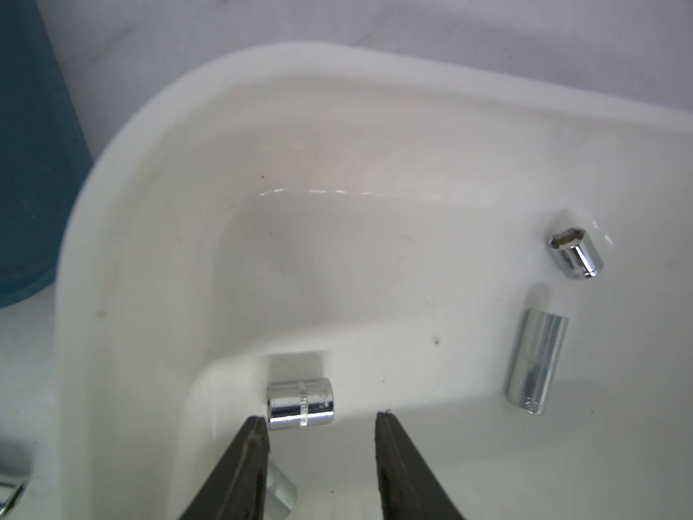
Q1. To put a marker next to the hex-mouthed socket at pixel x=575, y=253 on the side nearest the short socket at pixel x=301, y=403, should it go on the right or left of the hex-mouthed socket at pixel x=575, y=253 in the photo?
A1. Left

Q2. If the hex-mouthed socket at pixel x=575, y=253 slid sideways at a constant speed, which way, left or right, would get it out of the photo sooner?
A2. Right

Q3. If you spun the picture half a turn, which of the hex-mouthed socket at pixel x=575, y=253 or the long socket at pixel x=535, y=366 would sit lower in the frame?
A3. The hex-mouthed socket

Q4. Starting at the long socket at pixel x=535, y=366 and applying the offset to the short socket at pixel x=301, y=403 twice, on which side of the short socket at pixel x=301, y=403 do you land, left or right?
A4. Left

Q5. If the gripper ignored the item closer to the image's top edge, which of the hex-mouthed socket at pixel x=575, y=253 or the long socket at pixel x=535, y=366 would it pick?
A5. The long socket

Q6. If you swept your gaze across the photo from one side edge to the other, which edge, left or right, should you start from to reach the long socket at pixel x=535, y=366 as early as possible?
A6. Right

